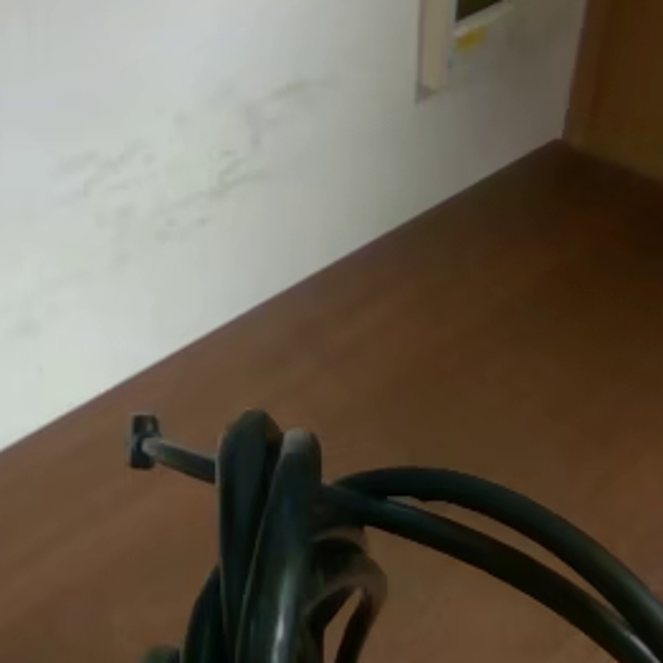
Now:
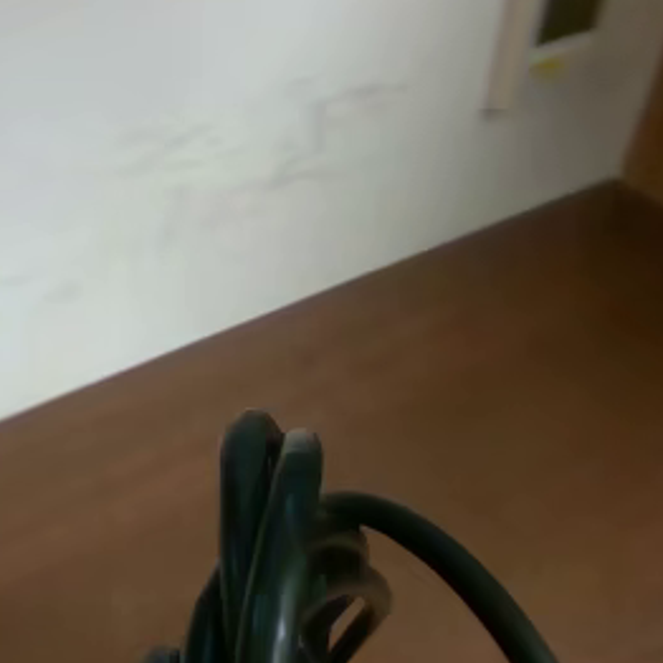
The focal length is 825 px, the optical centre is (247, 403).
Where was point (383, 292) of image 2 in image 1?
[343, 283]
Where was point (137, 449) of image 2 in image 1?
[119, 471]
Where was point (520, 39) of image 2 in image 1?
[441, 18]
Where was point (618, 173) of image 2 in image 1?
[561, 135]
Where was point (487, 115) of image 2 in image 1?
[420, 96]
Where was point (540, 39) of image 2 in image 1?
[459, 14]
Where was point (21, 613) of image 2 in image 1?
[22, 650]
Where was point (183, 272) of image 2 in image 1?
[141, 291]
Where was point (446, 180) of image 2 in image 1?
[390, 165]
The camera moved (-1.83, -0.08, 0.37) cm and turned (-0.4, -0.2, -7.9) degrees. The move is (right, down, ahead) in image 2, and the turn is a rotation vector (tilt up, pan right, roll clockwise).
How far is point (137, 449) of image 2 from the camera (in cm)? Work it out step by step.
Same point in image 1: (119, 471)
Lens distortion: small
Corrected for the turn = (119, 471) rotated by (0.4, 0.2, 7.9) degrees = (114, 447)
Parallax in x = 114 − 137 = -23 px
Pixels from centre = 114 − 247 = -133 px
Depth = (focal length × move right − pixels from centre × move ahead) ÷ parallax = (825 × (-1.83) − (-133) × 0.37) ÷ (-23) = (-1509.75 − (-49.21)) ÷ (-23) = -1460.54 ÷ (-23) = 63.5 cm
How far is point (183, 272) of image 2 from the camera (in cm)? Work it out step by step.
Same point in image 1: (141, 291)
Lens distortion: small
Corrected for the turn = (141, 291) rotated by (0.4, 0.2, 7.9) degrees = (161, 272)
Parallax in x = 161 − 183 = -22 px
Pixels from centre = 161 − 247 = -86 px
Depth = (focal length × move right − pixels from centre × move ahead) ÷ parallax = (825 × (-1.83) − (-86) × 0.37) ÷ (-22) = (-1509.75 − (-31.82)) ÷ (-22) = -1477.93 ÷ (-22) = 67.2 cm
